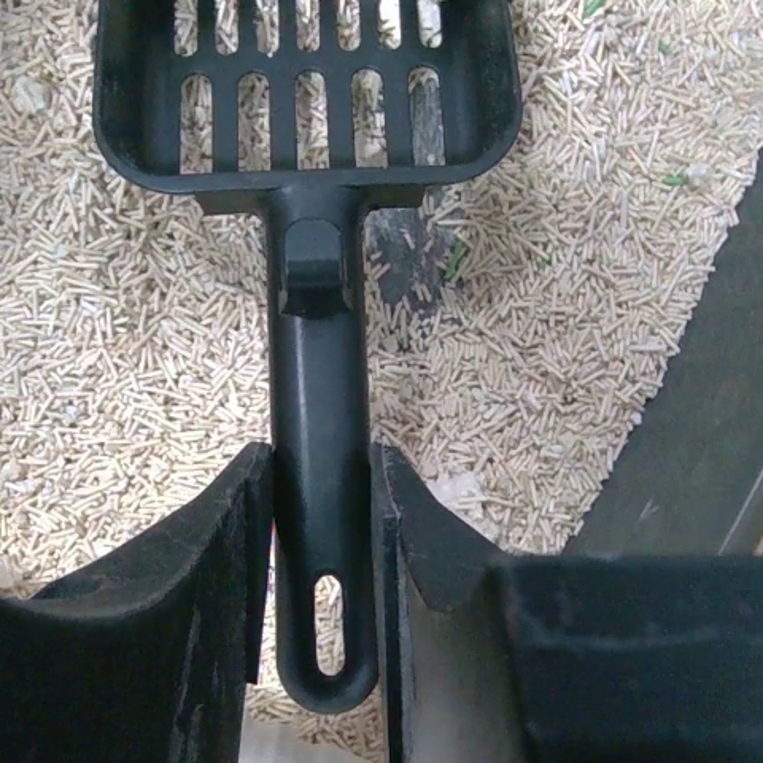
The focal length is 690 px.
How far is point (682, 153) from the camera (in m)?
0.20
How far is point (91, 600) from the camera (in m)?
0.07
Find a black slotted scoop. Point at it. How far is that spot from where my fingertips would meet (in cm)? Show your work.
Where the fingertips would meet: pixel (326, 465), depth ≈ 14.9 cm
Black slotted scoop: pixel (313, 202), depth ≈ 14.6 cm
Forward = object depth - fingertip depth = 14.6 - 14.9 = -0.3 cm
Right of the fingertips ≈ -0.2 cm
Down from the fingertips ≈ -5.6 cm
Distance = √(forward² + right² + down²) = √((-0.3)² + (-0.2)² + (-5.6)²) = 5.6 cm
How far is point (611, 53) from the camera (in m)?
0.20
